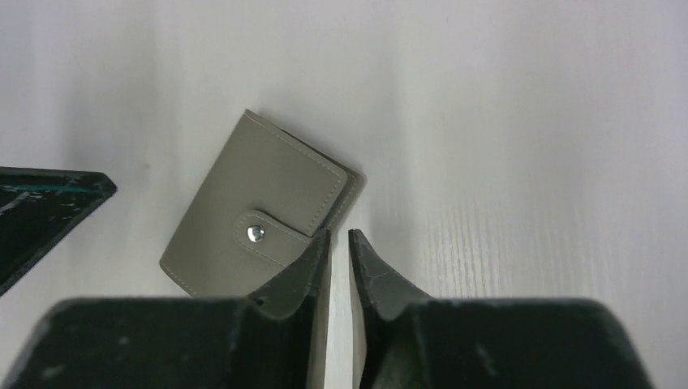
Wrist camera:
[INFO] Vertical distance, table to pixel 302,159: 2 cm
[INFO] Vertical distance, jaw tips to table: 5 cm
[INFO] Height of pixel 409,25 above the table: 0 cm
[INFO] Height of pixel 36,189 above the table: 7 cm
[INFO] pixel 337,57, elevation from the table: 0 cm
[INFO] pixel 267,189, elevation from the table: 2 cm
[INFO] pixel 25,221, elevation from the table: 7 cm
